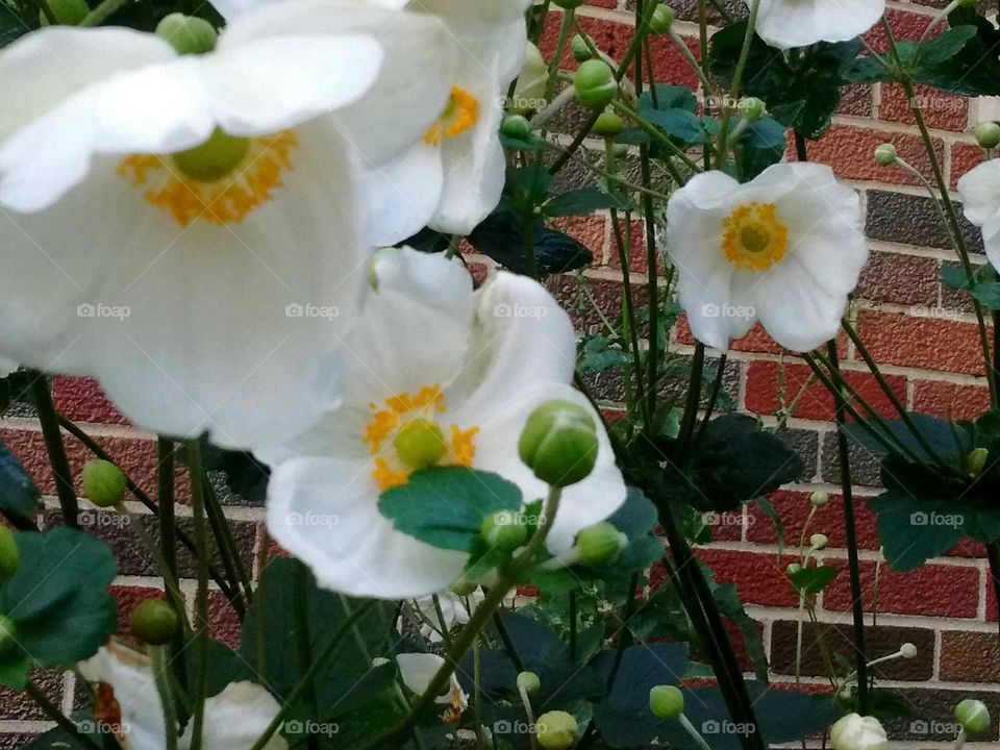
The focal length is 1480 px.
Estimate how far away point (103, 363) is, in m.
0.239
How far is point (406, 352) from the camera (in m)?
0.294
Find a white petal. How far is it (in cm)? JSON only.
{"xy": [351, 533], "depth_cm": 26.8}
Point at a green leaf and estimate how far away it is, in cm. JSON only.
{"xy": [448, 505], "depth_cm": 26.4}
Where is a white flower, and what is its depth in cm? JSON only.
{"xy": [443, 393], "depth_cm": 30.4}
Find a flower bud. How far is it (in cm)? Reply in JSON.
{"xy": [559, 443], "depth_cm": 25.3}
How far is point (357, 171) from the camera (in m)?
0.235
